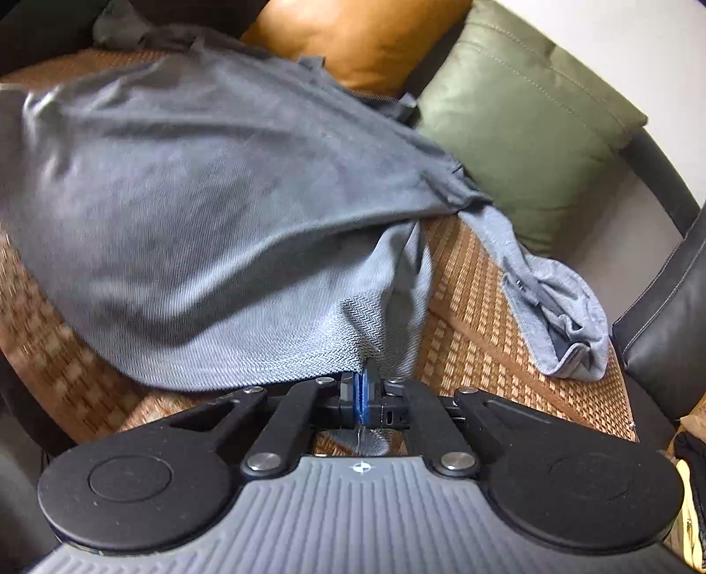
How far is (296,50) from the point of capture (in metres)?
0.549

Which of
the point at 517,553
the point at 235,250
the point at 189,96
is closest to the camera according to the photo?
the point at 517,553

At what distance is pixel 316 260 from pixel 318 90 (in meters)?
0.390

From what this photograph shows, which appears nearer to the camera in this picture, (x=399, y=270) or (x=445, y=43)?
(x=399, y=270)

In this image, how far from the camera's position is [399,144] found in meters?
0.472

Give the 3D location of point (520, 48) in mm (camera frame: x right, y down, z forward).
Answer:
(299, -469, 432)

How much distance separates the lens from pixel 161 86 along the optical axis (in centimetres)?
28.9

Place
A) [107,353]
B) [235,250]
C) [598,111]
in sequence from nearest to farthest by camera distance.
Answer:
[107,353]
[235,250]
[598,111]

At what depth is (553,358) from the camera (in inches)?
12.75

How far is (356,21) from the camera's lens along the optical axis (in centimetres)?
49.1

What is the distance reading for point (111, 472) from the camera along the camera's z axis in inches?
1.73

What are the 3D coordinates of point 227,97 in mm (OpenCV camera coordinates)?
(-172, -258, 341)

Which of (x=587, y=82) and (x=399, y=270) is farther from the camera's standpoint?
(x=587, y=82)

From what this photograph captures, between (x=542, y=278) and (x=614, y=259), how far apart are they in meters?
0.410

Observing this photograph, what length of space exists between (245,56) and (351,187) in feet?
1.372

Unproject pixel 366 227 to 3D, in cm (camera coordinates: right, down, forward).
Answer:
(0.4, -6.6, 30.1)

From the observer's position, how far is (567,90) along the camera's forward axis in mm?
431

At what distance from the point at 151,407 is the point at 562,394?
391mm

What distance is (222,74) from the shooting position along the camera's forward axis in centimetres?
37.5

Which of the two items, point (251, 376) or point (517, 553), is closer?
point (517, 553)

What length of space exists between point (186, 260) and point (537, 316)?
386mm

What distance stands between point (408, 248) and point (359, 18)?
550 mm

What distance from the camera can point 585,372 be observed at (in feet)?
1.104
